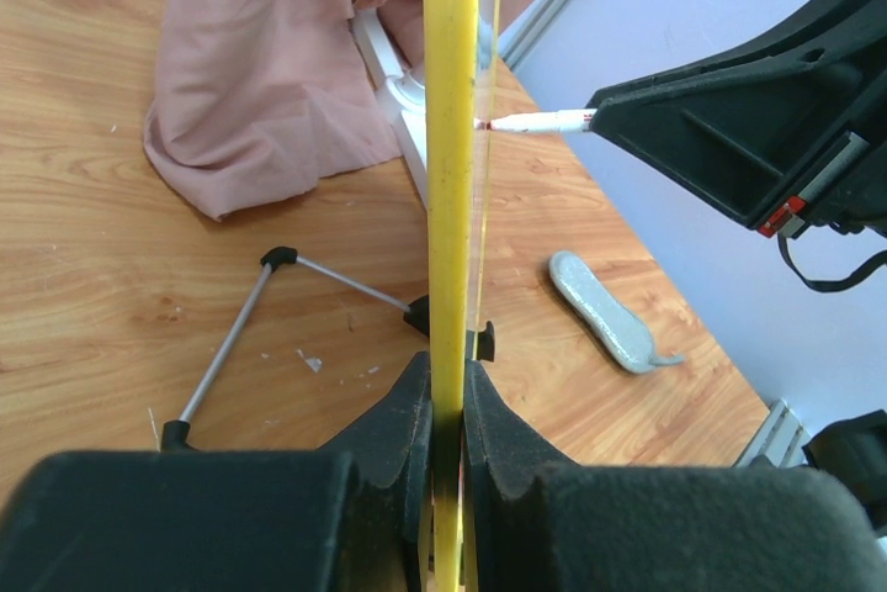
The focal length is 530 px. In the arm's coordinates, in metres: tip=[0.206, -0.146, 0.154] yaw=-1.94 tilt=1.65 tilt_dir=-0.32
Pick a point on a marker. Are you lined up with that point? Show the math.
Marker: at (572, 120)
Where the gripper would land if lowered vertically: (257, 542)
Error right in the picture ~ 0.033 m
Error up in the picture ~ 0.120 m
Picture right, in the arm's axes = (cos(yaw), sin(yaw)) = (cos(-1.94), sin(-1.94)) = (-0.361, -0.933)
Picture up, in the arm's axes = (-sin(yaw), cos(yaw)) = (0.933, -0.361)
Move = error right * picture right + error up * picture up = 0.033 * (-0.361, -0.933) + 0.120 * (0.933, -0.361) = (0.100, -0.074) m
New position = tip + move = (0.206, -0.146) + (0.100, -0.074) = (0.306, -0.220) m
Distance to move = sqrt(0.100**2 + (-0.074)**2) = 0.124 m
Lined up (within 0.02 m)? 0.124 >= 0.02, so no
